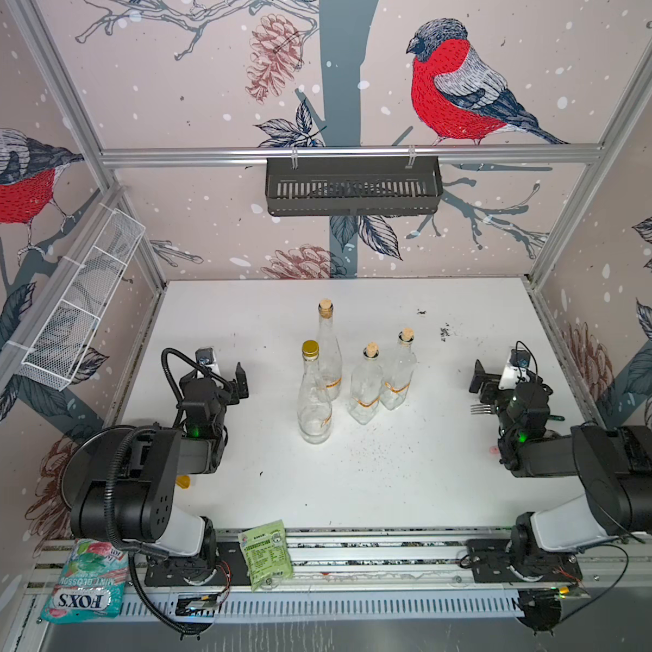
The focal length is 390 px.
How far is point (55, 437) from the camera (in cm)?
82.8
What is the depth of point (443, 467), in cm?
88.0
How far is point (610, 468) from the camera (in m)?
0.471
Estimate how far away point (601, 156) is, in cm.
93.5
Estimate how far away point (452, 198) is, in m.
1.068
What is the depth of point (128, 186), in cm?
101.6
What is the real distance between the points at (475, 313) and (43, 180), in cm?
109.9
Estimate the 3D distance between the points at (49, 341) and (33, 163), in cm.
35.3
